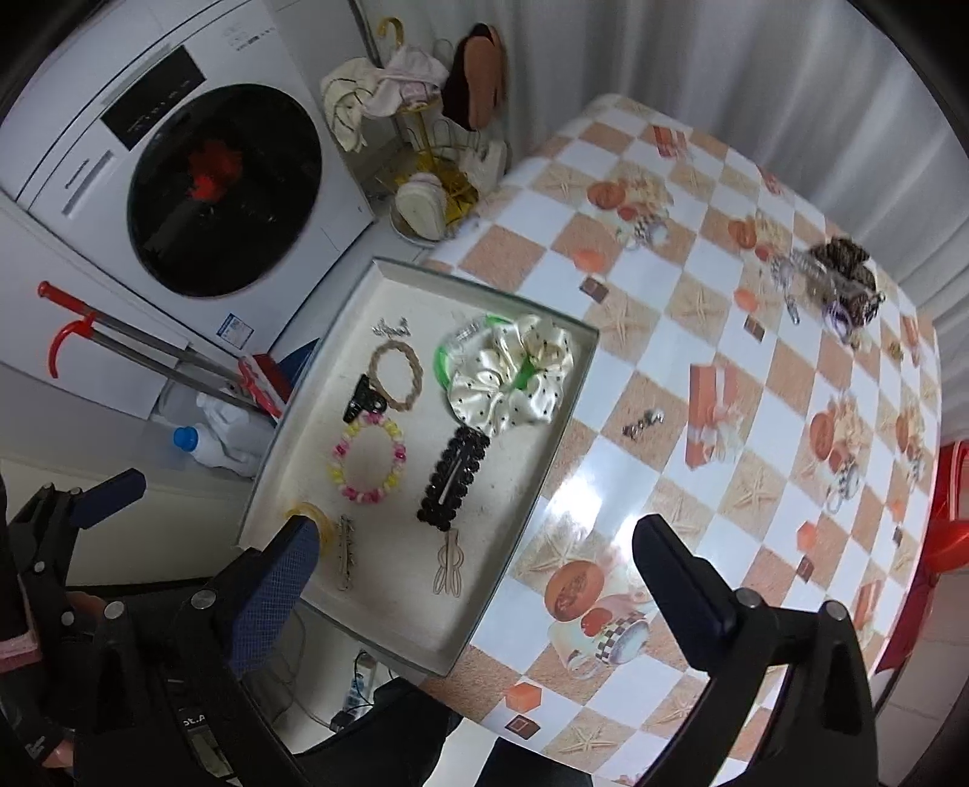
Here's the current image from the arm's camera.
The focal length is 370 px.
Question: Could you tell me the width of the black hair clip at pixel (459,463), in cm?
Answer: Approximately 2.9 centimeters.

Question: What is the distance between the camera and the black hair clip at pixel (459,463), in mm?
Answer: Roughly 281 millimeters.

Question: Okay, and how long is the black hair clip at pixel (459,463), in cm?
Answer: That's around 8.1 centimeters.

